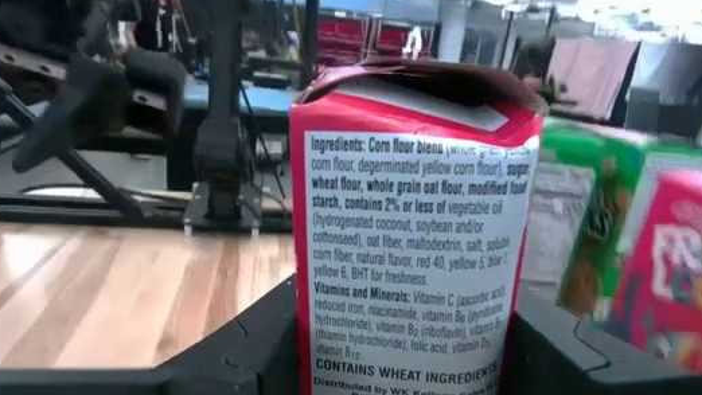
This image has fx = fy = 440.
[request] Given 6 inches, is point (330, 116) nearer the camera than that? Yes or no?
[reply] Yes.
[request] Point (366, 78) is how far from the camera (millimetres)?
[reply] About 72 millimetres.
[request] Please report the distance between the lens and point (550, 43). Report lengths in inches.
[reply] About 146.1 inches.
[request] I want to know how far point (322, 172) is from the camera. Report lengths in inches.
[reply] About 2.6 inches.
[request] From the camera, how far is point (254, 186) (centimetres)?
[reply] About 79.9 centimetres.
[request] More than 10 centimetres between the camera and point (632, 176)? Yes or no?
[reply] Yes.
